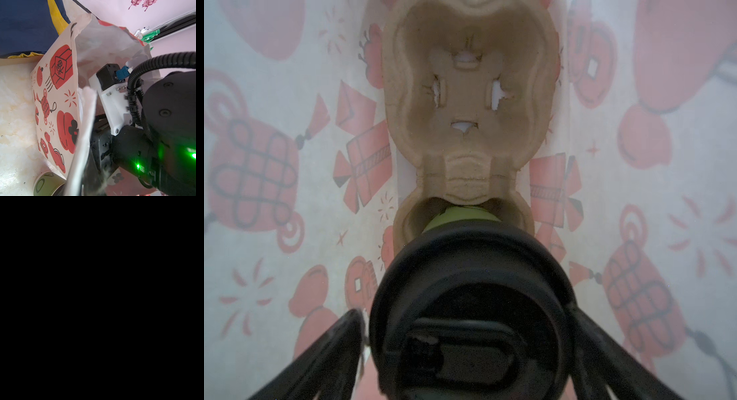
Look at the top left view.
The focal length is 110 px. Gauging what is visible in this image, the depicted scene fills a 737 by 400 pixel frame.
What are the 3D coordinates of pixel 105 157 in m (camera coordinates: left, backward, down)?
(-0.007, -0.139, 0.068)

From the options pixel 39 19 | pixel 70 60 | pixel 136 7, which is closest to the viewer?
pixel 70 60

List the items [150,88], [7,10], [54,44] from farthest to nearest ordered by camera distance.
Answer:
[7,10], [54,44], [150,88]

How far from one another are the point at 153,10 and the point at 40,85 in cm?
68.8

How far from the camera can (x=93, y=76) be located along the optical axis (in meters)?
0.154

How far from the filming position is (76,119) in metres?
0.123

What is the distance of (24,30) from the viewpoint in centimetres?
23.0

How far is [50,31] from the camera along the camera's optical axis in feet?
0.896

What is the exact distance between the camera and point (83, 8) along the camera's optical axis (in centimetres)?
47.5

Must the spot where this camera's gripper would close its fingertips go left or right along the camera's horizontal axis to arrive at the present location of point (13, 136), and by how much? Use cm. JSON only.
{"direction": "left", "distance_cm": 19.0}

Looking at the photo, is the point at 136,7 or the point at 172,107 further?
the point at 136,7

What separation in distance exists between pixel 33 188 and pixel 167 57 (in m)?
0.374

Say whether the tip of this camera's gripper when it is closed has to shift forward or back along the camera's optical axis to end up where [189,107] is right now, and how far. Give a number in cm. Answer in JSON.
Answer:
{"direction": "back", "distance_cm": 2.2}

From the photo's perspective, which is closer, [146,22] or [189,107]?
[189,107]

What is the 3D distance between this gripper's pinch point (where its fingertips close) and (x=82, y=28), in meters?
0.116

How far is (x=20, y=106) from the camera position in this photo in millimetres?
254

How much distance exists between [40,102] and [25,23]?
186 millimetres

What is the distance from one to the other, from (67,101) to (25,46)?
0.190 metres

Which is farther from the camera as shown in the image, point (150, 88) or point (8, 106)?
point (8, 106)

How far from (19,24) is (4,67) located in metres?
0.101

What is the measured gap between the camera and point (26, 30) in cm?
23.4

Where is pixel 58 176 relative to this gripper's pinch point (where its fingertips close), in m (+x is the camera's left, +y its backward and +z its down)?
(0.086, -0.178, 0.139)

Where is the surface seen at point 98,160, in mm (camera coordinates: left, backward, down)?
(1, -136, 70)

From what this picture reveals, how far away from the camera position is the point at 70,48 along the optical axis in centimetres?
12.1

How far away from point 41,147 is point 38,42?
0.785ft

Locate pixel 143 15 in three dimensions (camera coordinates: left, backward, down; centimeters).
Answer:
(-23.7, -61.8, -42.0)

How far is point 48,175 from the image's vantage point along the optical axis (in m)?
0.274
